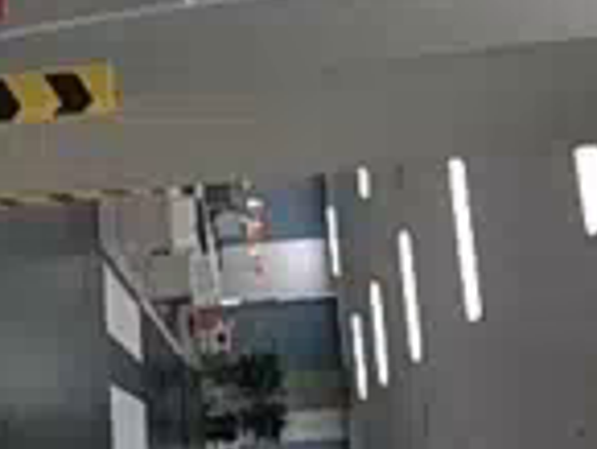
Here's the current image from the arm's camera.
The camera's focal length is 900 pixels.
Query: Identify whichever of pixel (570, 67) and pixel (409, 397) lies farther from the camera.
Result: Pixel (409, 397).
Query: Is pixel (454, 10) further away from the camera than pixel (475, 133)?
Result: No.
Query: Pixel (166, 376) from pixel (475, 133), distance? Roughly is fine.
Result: 891cm.
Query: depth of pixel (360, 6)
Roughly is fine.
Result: 232cm.
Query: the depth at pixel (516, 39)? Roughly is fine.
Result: 231cm.
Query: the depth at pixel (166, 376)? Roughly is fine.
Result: 1119cm.
